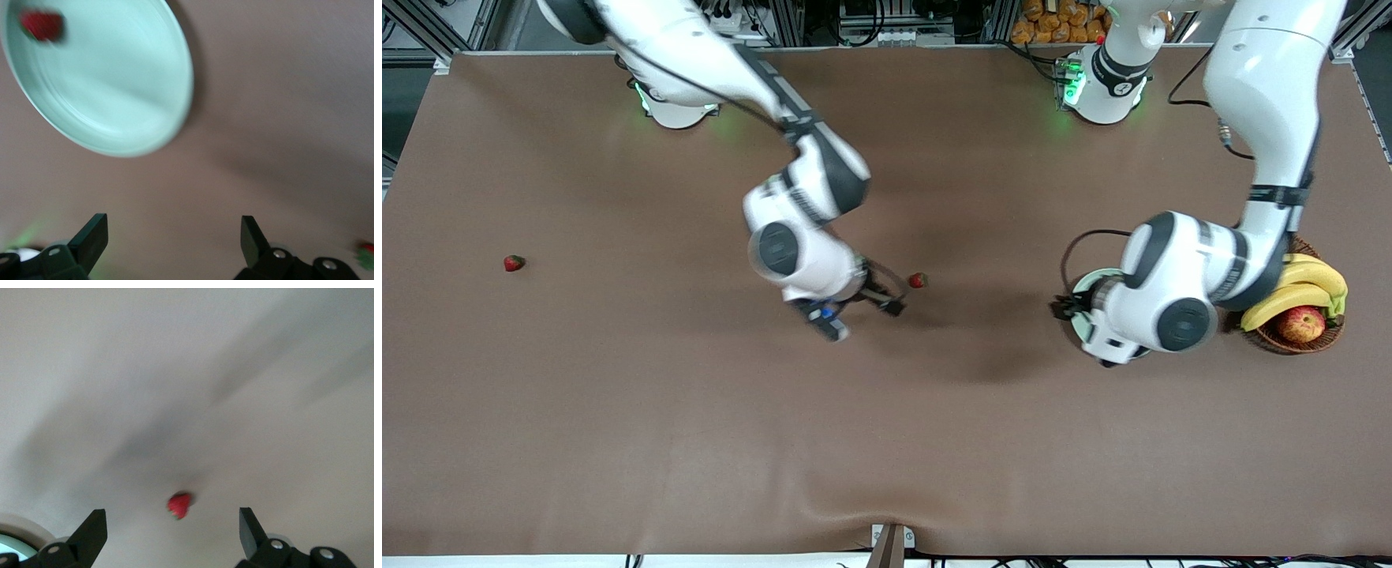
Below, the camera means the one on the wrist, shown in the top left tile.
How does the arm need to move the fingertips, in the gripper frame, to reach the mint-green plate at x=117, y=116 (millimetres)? Left by 75mm / up by 83mm / forward by 114mm.
